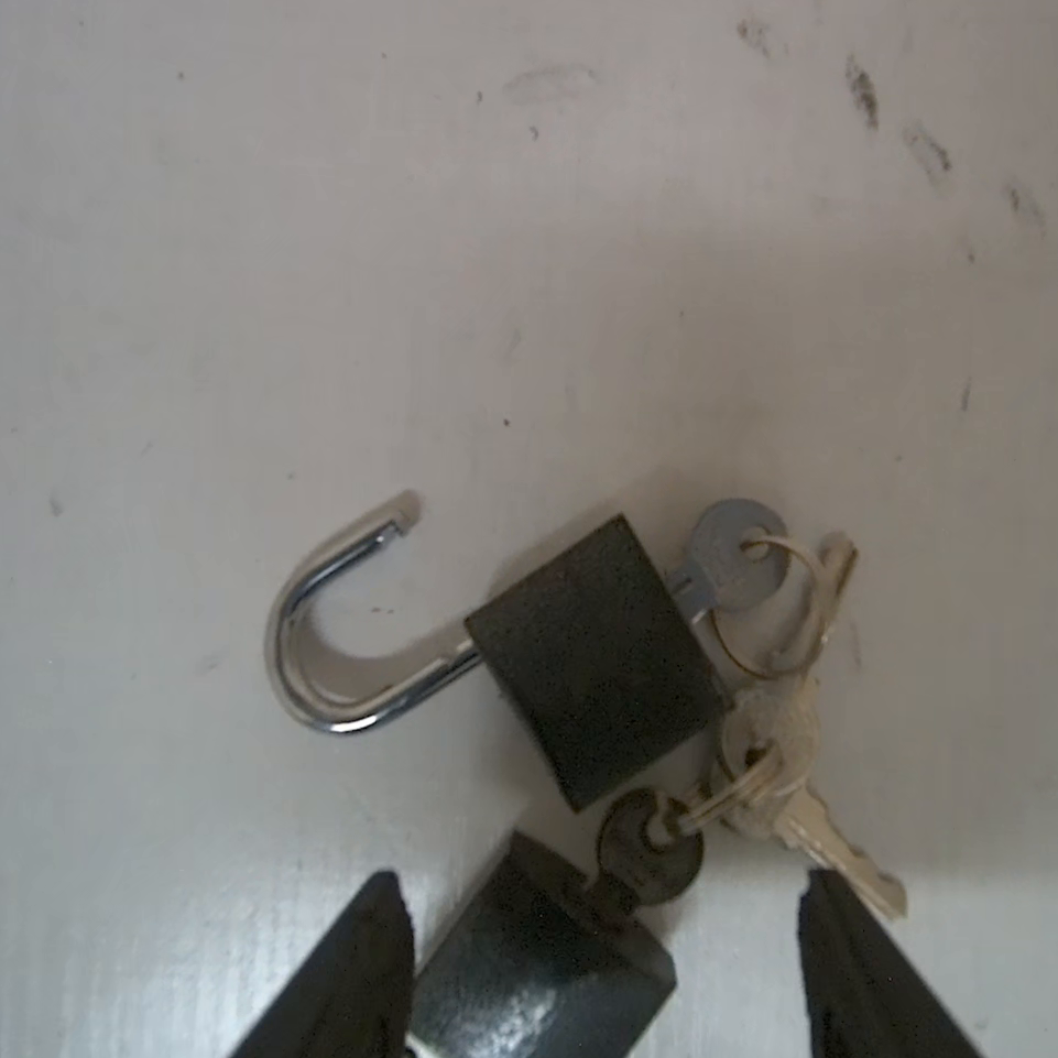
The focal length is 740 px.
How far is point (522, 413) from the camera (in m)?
0.12
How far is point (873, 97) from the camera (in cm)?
12.0
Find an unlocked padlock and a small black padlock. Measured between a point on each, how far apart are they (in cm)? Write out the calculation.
Unlocked padlock: pixel (588, 653), depth: about 10.7 cm
Small black padlock: pixel (537, 1003), depth: about 10.8 cm
Offset across the image: about 4.9 cm
Depth offset = 10.8 - 10.7 = 0.1 cm
Straight-line distance = sqrt(offset across the image^2 + depth offset^2) = sqrt(4.9^2 + 0.1^2) = 4.9 cm
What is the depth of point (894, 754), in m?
0.12
